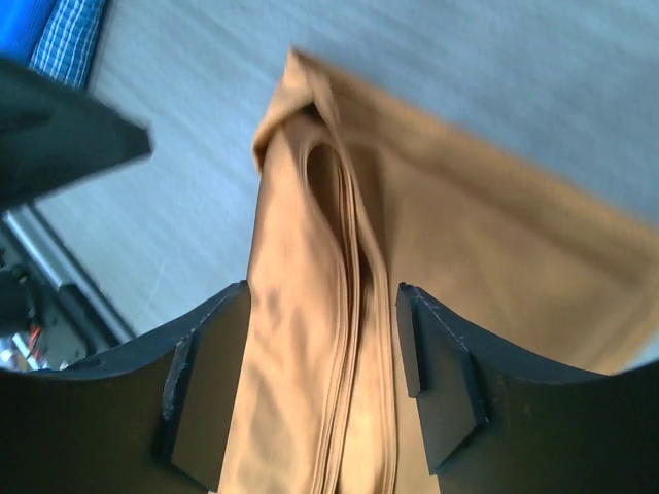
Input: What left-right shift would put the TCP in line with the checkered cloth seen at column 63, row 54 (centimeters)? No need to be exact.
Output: 18 centimeters to the left
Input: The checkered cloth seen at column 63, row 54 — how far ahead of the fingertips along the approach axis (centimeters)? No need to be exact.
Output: 20 centimeters
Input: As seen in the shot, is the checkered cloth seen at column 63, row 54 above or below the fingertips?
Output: above
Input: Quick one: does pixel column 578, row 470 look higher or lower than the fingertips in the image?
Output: lower
